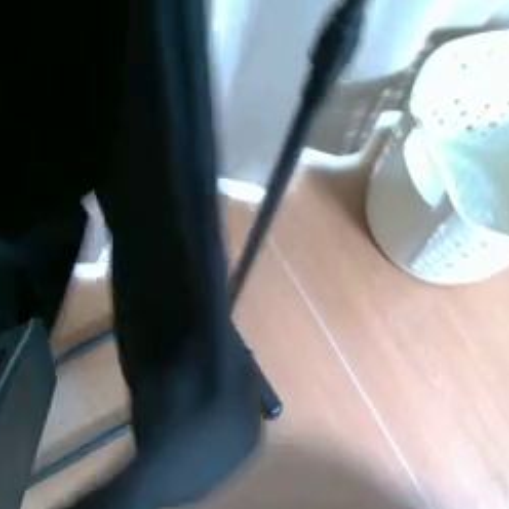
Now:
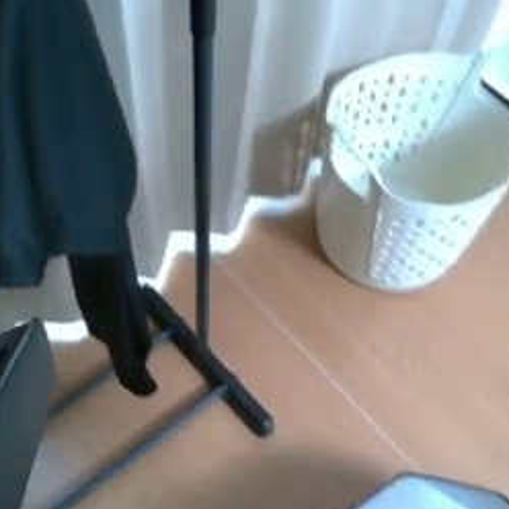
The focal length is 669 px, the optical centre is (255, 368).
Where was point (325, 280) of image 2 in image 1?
[361, 253]
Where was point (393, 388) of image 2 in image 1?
[407, 388]
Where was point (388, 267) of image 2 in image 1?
[433, 266]
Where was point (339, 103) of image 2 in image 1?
[426, 76]
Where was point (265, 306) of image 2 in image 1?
[295, 274]
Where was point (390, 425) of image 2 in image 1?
[397, 427]
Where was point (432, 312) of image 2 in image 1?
[464, 311]
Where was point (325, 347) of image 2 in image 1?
[348, 332]
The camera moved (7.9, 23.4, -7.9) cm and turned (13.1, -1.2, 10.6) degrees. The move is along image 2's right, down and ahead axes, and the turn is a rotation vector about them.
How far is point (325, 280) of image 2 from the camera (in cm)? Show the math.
Match in image 1: (361, 253)
Lens distortion: small
Without the rotation = (361, 253) rotated by (-13.1, 1.2, -10.6) degrees = (365, 388)
Shift in y = 388 - 280 = 108 px
Pixels from centre = 388 - 368 = 20 px
Depth = (focal length * move down - pixels from centre * move ahead) / shift = (669 * 23.4 - 20 * (-7.9)) / 108 = (15654.6 - (-158)) / 108 = 15812.6 / 108 = 146.4 cm
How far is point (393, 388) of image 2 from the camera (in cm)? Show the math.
Match in image 1: (407, 388)
Lens distortion: small
Without the rotation = (407, 388) rotated by (-13.1, 1.2, -10.6) degrees = (442, 513)
Shift in y = 513 - 388 = 125 px
Pixels from centre = 513 - 368 = 145 px
Depth = (focal length * move down - pixels from centre * move ahead) / shift = (669 * 23.4 - 145 * (-7.9)) / 125 = (15654.6 - (-1145.5)) / 125 = 16800.1 / 125 = 134.4 cm
